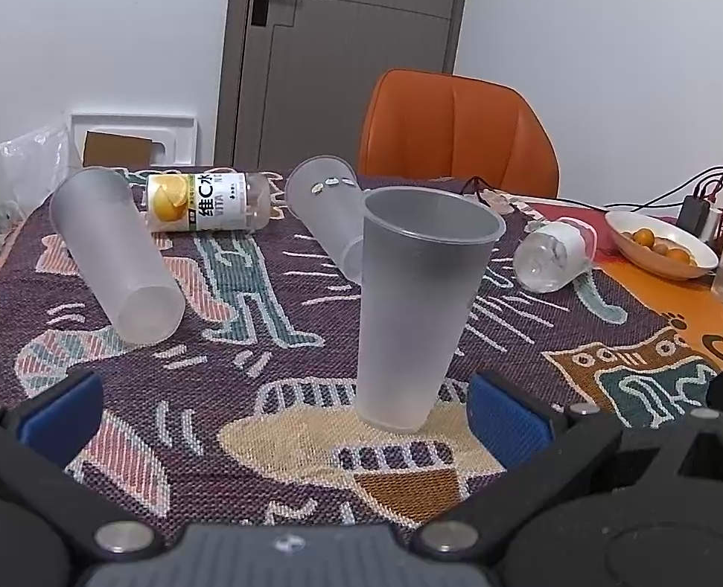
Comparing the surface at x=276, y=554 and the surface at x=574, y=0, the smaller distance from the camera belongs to the surface at x=276, y=554.
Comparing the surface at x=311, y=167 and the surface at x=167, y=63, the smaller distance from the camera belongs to the surface at x=311, y=167.
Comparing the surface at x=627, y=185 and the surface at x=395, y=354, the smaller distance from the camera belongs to the surface at x=395, y=354.
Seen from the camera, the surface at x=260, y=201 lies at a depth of 56.2 cm.
